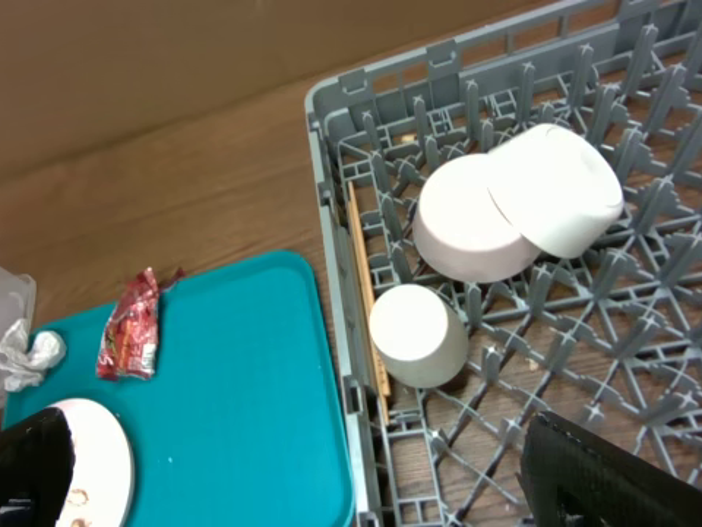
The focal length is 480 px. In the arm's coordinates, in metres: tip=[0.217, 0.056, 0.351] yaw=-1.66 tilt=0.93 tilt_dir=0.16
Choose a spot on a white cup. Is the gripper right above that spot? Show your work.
White cup: pixel (414, 324)
Where the gripper would land: (430, 483)
Gap right in the picture ≈ 0.009 m (as if seen from straight overhead; perspective puts the point's pixel left of the landing spot)
Gap up in the picture ≈ 0.101 m
Picture right, in the arm's axes = (cos(yaw), sin(yaw)) = (cos(-1.66), sin(-1.66)) = (-0.089, -0.996)
Picture up, in the arm's axes = (-sin(yaw), cos(yaw)) = (0.996, -0.089)
Move = gap right · picture right + gap up · picture up = 0.009 · (-0.089, -0.996) + 0.101 · (0.996, -0.089) = (0.100, -0.018) m
New position = tip + move = (0.217, 0.056) + (0.100, -0.018) = (0.317, 0.038) m
Length of the move = √(0.100² + (-0.018)²) = 0.102 m
Lined up (within 0.02 m)? 0.102 ≥ 0.02, so no
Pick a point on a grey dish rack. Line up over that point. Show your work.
Grey dish rack: pixel (619, 343)
Where the gripper would land: (430, 483)
Gap right in the picture ≈ 0.161 m
Gap up in the picture ≈ 0.101 m
Picture right, in the arm's axes = (cos(yaw), sin(yaw)) = (cos(-1.66), sin(-1.66)) = (-0.089, -0.996)
Picture up, in the arm's axes = (-sin(yaw), cos(yaw)) = (0.996, -0.089)
Move = gap right · picture right + gap up · picture up = 0.161 · (-0.089, -0.996) + 0.101 · (0.996, -0.089) = (0.086, -0.169) m
New position = tip + move = (0.217, 0.056) + (0.086, -0.169) = (0.303, -0.113) m
Length of the move = √(0.086² + (-0.169)²) = 0.190 m
Lined up before moving (within 0.02 m)? 0.190 ≥ 0.02, so no
